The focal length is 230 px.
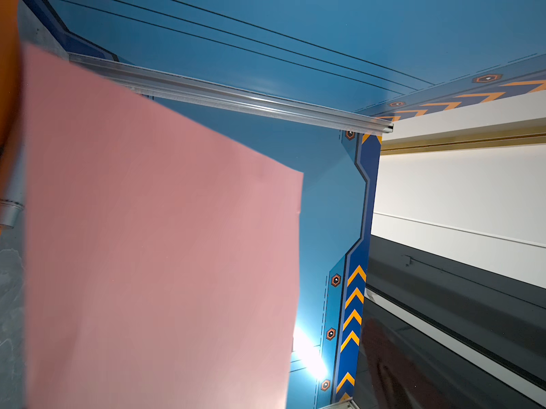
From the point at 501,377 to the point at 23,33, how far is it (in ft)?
7.793

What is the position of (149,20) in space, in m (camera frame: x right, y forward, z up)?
(-0.194, 0.343, 0.272)

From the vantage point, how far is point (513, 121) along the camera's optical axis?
140.8 centimetres

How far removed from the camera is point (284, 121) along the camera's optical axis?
0.707 meters

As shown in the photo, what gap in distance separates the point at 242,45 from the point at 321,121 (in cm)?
39.9

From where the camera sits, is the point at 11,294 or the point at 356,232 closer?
the point at 11,294

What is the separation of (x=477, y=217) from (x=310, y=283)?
1.381 m

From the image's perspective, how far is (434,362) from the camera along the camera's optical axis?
2329 mm

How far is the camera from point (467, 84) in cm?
52.4

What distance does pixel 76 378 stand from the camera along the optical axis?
10.5 cm

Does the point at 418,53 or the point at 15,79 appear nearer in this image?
the point at 15,79

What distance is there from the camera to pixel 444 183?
1720 mm

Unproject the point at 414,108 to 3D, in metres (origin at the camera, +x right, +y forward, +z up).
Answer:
(0.411, 0.705, 0.264)

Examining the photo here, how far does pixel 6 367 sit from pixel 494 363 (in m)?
2.192

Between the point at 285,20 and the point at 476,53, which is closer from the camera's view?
the point at 285,20

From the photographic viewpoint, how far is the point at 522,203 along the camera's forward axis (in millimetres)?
1378

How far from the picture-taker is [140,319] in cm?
12.4

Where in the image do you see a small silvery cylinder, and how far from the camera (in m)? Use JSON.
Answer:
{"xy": [2, 198], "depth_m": 0.228}
